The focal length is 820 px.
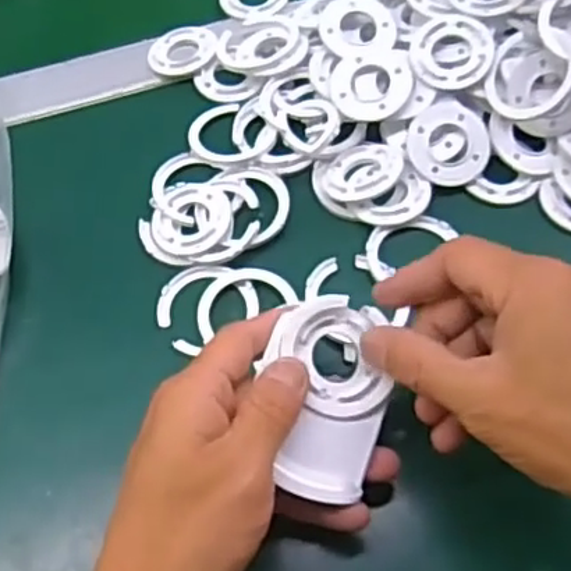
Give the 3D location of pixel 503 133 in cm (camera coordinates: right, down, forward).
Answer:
(11.7, -8.4, 45.4)

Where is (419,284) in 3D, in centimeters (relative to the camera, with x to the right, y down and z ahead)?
(5.6, -0.1, 35.8)

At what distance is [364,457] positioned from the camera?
0.360 metres

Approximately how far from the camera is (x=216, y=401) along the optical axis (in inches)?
13.03

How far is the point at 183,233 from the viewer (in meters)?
0.442

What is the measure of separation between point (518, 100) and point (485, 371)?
7.39 inches

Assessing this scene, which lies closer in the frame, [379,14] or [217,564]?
[217,564]

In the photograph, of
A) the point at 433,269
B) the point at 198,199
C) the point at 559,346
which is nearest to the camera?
the point at 559,346

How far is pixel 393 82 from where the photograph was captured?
45.1 centimetres

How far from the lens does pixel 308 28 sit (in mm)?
485

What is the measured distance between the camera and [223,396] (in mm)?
338

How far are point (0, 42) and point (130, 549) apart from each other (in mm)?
788

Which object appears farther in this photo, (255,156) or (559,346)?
(255,156)

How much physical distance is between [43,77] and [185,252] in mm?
175

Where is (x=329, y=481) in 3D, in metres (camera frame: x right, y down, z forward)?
(0.017, 0.080, 0.355)

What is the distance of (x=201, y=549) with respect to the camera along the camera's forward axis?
0.303 m

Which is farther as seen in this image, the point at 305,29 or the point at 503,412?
the point at 305,29

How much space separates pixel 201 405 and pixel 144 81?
24.9 cm

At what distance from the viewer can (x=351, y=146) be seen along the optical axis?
0.463 m

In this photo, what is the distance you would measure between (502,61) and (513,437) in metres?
0.229

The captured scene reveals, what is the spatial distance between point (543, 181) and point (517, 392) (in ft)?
0.598

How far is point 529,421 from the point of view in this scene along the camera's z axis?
0.996 feet

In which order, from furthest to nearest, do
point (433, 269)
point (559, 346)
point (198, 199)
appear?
point (198, 199)
point (433, 269)
point (559, 346)
